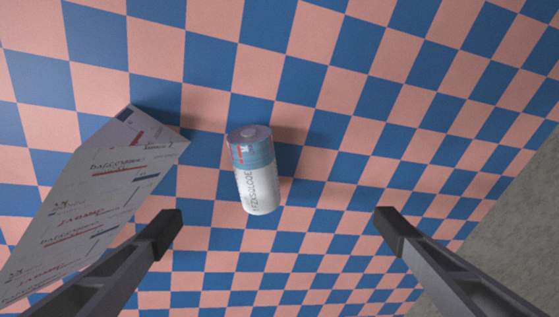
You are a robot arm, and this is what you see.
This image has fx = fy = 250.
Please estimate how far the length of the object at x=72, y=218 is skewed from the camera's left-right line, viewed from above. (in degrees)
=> 48 deg
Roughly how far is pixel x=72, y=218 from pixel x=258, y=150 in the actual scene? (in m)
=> 0.095 m
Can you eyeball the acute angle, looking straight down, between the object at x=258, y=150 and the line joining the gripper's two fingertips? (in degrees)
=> 84 deg
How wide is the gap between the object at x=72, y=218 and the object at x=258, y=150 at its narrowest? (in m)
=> 0.025 m
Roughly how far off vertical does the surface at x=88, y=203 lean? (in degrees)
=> 35 deg
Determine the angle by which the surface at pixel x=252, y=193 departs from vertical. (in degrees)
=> 71 deg
